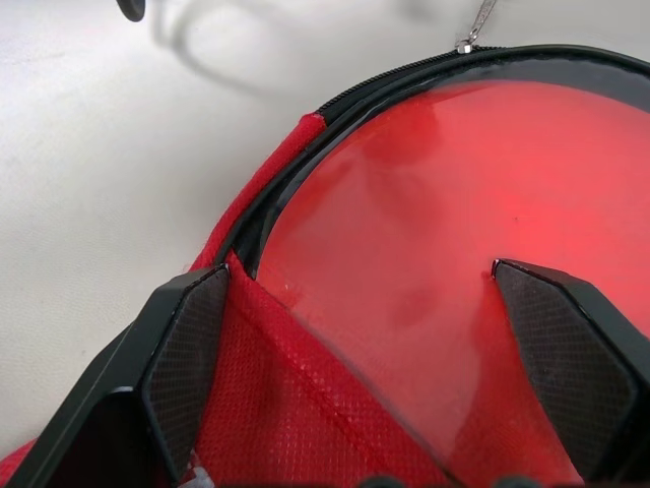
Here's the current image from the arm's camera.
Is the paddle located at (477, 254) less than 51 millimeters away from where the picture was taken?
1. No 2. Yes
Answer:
1. No
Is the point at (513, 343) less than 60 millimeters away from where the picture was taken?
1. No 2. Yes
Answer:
1. No
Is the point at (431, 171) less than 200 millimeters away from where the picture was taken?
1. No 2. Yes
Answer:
2. Yes
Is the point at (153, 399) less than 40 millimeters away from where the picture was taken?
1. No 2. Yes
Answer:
1. No
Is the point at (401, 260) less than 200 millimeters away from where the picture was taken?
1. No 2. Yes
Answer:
2. Yes
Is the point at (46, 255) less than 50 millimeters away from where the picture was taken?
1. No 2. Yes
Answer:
1. No
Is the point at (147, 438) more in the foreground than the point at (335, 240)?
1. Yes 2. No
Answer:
1. Yes
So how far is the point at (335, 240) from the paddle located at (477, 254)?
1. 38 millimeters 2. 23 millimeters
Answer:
1. 38 millimeters
